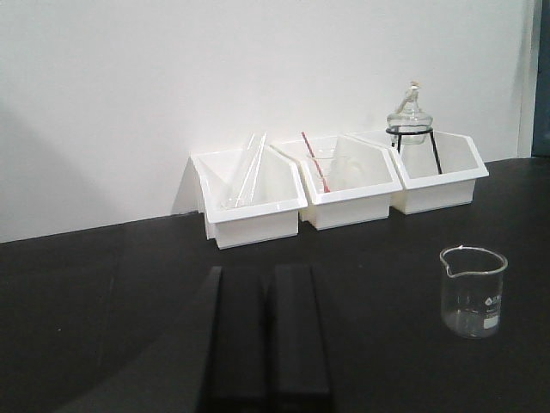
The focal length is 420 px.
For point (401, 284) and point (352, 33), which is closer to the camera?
point (401, 284)

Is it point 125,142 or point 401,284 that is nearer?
point 401,284

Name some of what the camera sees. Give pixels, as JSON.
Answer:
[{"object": "clear glass beaker", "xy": [473, 291]}]

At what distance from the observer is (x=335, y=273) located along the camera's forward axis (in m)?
0.552

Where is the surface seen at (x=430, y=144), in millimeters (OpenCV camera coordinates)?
(311, -79, 803)

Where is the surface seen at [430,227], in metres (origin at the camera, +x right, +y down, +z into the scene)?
(0.257, 0.063, 0.666)

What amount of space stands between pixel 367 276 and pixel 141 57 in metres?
0.529

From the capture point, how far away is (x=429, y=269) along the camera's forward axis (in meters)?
0.541

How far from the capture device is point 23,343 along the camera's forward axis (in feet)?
1.520

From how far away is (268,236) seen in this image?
0.665 meters

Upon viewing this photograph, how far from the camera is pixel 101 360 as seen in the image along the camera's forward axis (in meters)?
0.427

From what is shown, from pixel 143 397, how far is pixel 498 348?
16.51 inches

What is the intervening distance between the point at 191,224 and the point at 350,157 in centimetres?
32.6

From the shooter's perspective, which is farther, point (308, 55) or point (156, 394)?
point (308, 55)

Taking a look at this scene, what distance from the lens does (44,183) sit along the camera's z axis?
0.759 metres

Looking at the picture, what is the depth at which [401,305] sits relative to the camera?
0.472 meters

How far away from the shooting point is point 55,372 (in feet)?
1.360

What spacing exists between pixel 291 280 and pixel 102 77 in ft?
2.397
